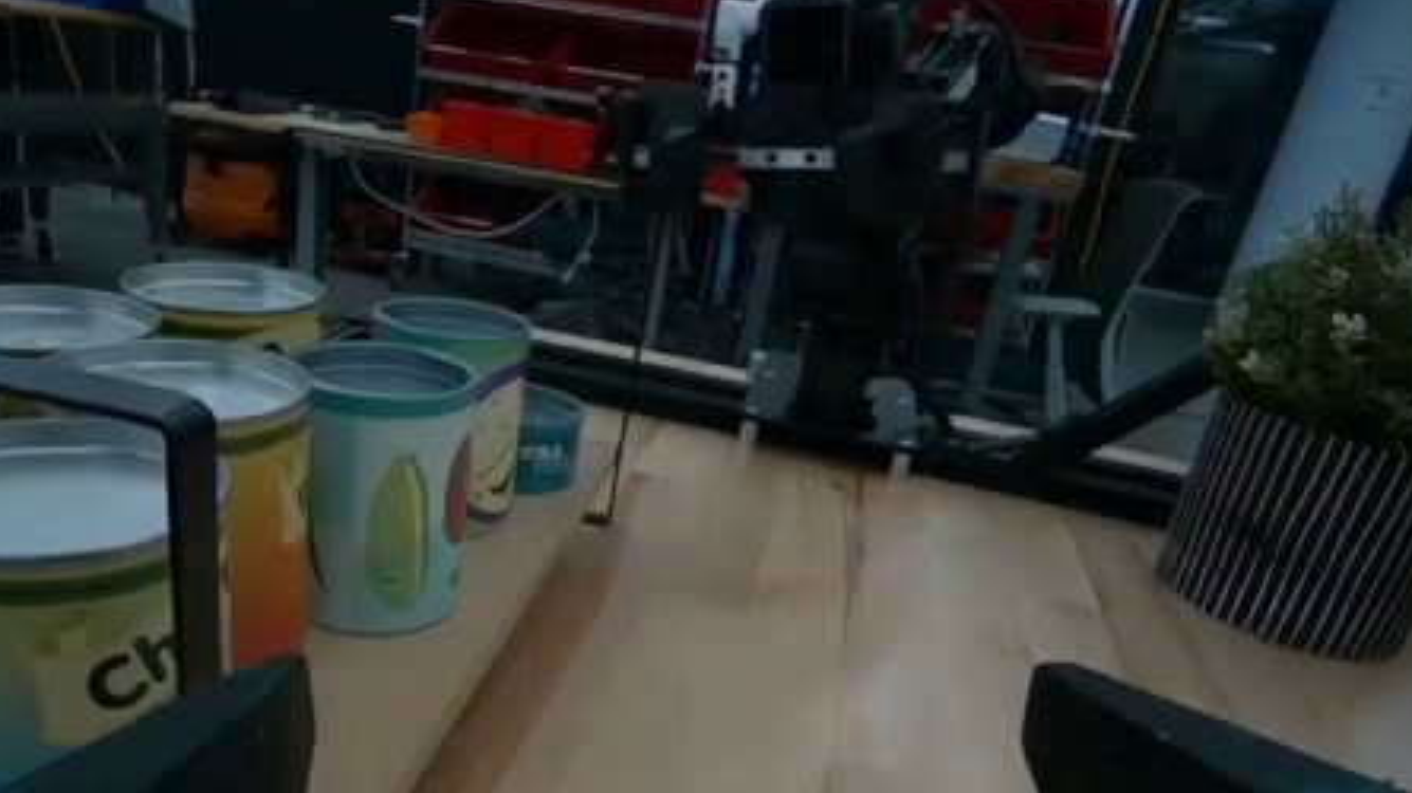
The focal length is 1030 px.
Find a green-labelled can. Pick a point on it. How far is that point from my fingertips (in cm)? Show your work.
Where the fingertips would meet: pixel (696, 719), depth ≈ 11.0 cm
Green-labelled can: pixel (372, 493), depth ≈ 33.1 cm
Ahead = object depth − fingertip depth = 33.1 − 11.0 = 22.1 cm
Right of the fingertips ≈ -8.4 cm
Down from the fingertips ≈ -3.4 cm
Straight-line distance = √(ahead² + right² + down²) = √(22.1² + (-8.4)² + (-3.4)²) = 23.9 cm
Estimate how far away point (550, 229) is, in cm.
329.4
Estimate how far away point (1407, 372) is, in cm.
48.7
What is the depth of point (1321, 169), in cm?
363.0
